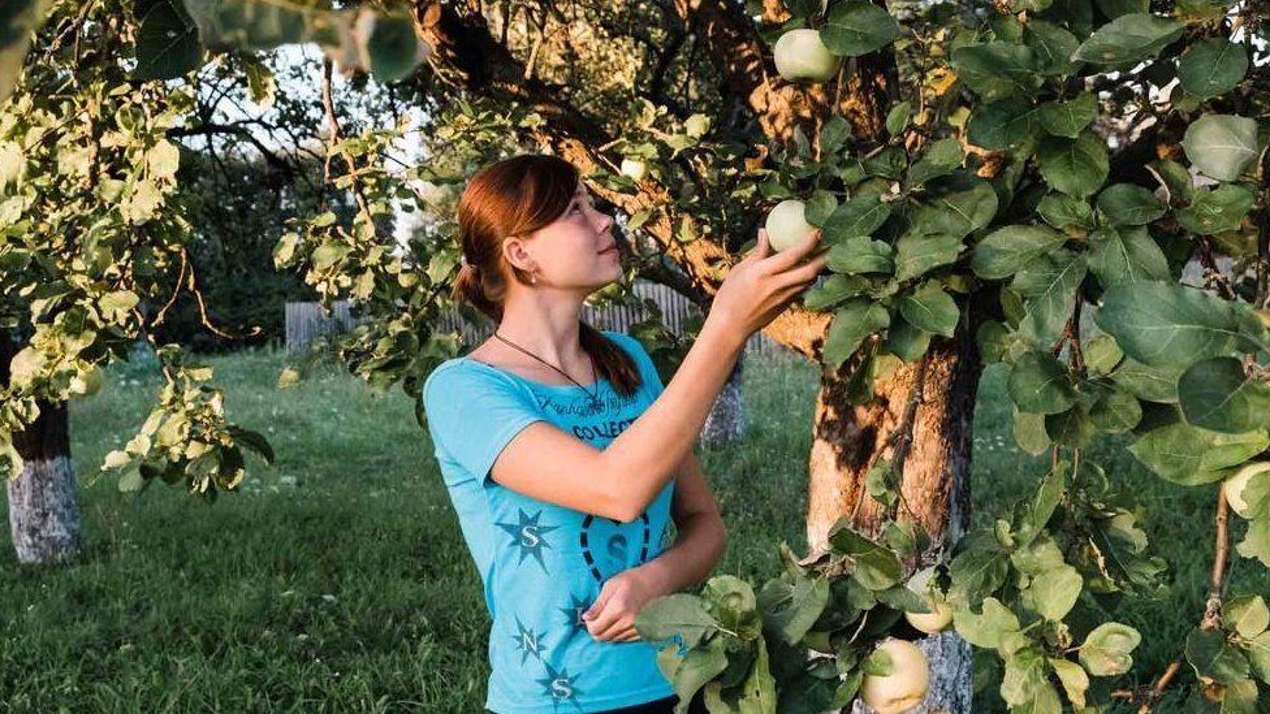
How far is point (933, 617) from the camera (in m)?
1.305
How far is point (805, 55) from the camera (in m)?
1.470
